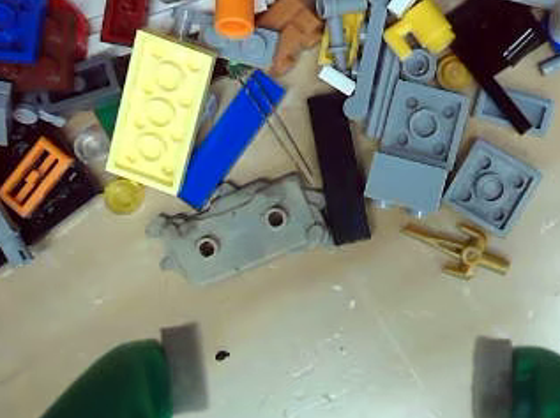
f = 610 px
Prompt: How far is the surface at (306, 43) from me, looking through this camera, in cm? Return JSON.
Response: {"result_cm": 17.6}

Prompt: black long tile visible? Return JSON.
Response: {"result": true}

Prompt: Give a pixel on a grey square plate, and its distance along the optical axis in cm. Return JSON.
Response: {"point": [491, 182], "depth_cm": 17.5}

